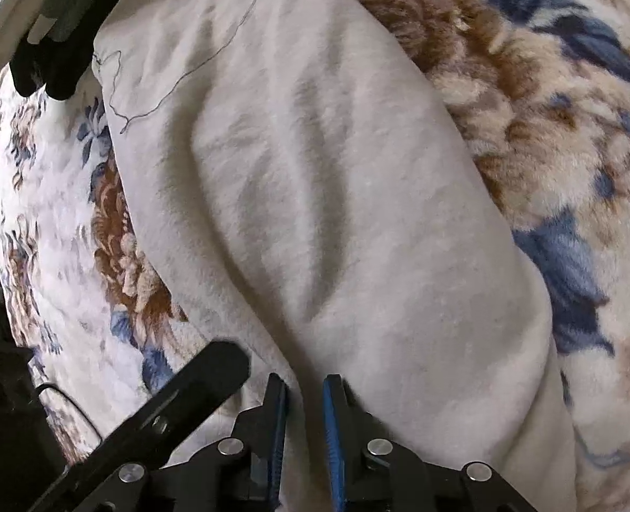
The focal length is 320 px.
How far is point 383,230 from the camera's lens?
104 millimetres

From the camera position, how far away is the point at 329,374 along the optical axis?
0.375 ft

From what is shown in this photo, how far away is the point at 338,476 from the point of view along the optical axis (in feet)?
0.224

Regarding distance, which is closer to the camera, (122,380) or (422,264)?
(422,264)

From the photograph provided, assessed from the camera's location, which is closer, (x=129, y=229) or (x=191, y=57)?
(x=191, y=57)

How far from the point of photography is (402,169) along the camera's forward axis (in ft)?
0.325

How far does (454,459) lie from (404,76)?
0.444ft

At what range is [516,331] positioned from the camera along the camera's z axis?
3.62 inches

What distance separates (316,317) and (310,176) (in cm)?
5.1

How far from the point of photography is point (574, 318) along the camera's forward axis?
0.330 feet

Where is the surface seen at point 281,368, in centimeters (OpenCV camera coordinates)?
(-1.3, 4.4, 12.3)

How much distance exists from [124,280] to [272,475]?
0.708 ft

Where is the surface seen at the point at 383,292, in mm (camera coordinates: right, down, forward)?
(22, 12, 104)

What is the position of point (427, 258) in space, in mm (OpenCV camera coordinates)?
(34, 0, 96)

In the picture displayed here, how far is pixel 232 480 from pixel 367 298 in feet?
0.229

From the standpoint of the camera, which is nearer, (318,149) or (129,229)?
(318,149)

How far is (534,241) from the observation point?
4.31 inches

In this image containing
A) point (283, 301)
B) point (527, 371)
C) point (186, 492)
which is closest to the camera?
point (186, 492)

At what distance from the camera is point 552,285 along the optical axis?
10.6 cm

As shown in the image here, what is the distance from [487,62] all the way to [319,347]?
5.51 inches

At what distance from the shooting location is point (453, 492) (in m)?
0.057

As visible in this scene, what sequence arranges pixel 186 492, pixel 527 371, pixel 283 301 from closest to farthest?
pixel 186 492
pixel 527 371
pixel 283 301

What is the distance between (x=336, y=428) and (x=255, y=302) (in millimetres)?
63
